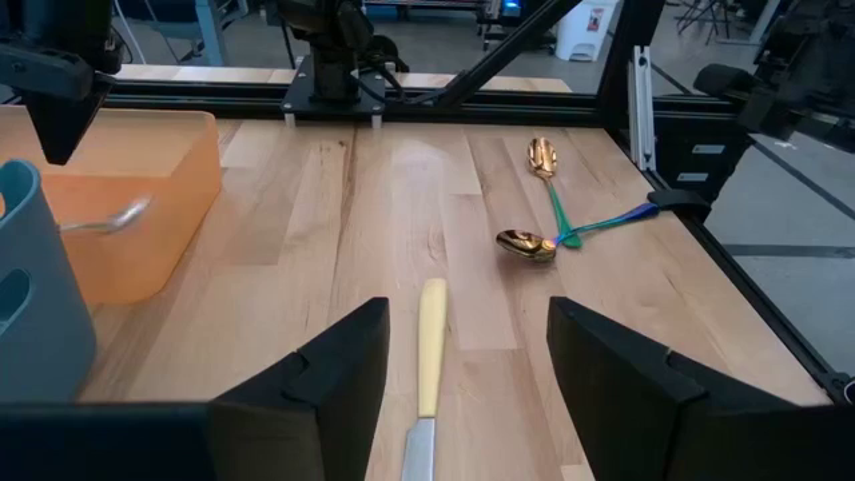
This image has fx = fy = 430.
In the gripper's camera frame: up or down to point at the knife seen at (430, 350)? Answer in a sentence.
For the jaws to point directly at the knife seen at (430, 350), the camera frame direction is down.
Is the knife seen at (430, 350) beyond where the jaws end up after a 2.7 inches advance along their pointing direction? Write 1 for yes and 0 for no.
1
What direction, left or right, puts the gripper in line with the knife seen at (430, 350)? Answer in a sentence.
To line up with the knife seen at (430, 350), the gripper must shift left.
